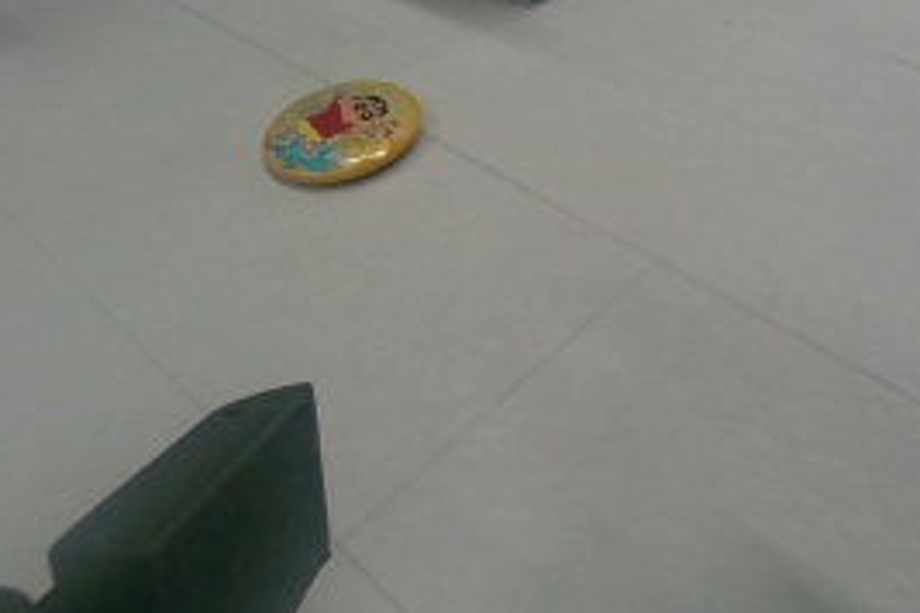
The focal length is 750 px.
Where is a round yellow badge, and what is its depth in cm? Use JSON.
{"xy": [346, 129], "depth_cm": 20.0}
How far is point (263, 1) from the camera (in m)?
0.264
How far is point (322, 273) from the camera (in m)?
0.178
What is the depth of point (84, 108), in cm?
22.8
